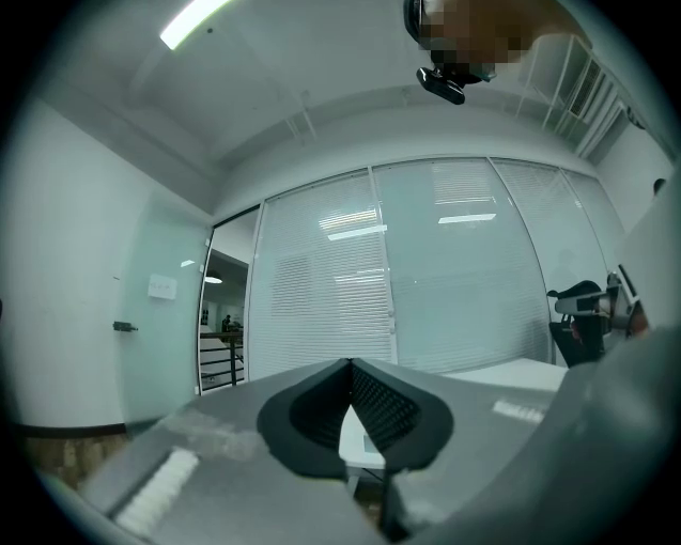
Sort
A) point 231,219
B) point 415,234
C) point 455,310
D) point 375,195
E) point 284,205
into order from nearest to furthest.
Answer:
point 455,310 < point 415,234 < point 375,195 < point 284,205 < point 231,219

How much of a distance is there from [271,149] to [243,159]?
17.97 inches

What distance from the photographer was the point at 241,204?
1472mm

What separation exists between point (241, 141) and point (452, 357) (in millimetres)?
2777

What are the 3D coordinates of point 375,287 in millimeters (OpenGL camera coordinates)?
(206, -91, -923)

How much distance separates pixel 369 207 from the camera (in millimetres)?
1072

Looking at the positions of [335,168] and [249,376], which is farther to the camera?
[335,168]

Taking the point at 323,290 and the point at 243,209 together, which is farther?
the point at 243,209

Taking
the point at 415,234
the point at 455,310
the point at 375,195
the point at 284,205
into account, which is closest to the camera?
the point at 455,310

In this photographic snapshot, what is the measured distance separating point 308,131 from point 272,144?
0.506 meters

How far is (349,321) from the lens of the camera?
0.919 meters

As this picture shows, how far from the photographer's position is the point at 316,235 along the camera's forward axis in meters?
1.139

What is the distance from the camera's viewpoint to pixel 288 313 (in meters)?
1.042

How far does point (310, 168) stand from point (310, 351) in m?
1.470

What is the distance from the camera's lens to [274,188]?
1.365 metres

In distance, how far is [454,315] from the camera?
2.479 feet

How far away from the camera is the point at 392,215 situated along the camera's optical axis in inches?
39.41

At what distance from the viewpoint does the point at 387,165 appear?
43.18 inches

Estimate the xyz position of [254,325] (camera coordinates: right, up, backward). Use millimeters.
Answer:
(-639, -393, -1093)

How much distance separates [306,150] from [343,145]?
0.405 meters

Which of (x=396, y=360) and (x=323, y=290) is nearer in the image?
(x=396, y=360)

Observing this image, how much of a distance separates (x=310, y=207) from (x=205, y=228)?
1.357m

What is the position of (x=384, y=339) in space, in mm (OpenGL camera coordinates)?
(242, -371, -837)
